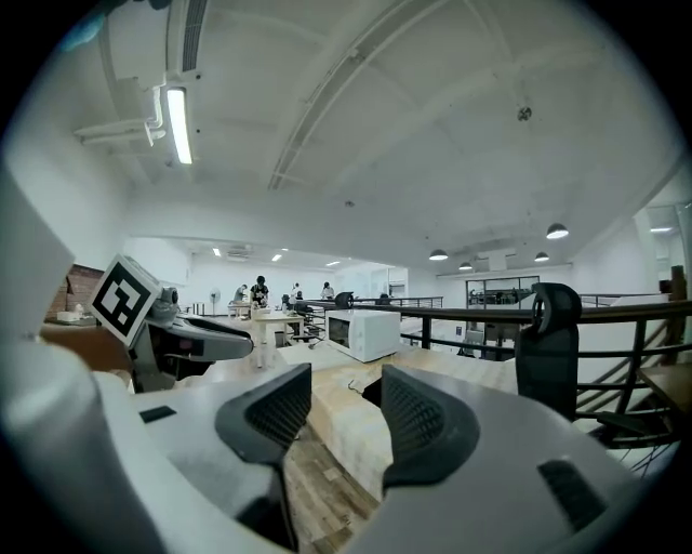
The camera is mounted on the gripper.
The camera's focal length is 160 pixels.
Is the spot at (471,325) farther from the camera than the bag at (372,391)? Reply YES or NO.
Answer:
YES
Tell me how far into the scene the spot at (344,214) sits, measured from the camera.
Answer:
12.4 ft
If I drew a straight line from the bag at (372,391) to the spot at (465,172), how long would it be?
Answer:
12.6 ft
Which is nearer in depth, the spot at (465,172) or the spot at (493,260)?
Answer:
The spot at (465,172)
From this vantage point, how far off is the spot at (480,330)?
Answer:
16.8 ft
Would you say the spot at (493,333) or the spot at (289,226) is farther from the camera?
Answer:
The spot at (493,333)
What distance is there between the spot at (493,260) and the spot at (480,330)?
Answer:
8.8 ft
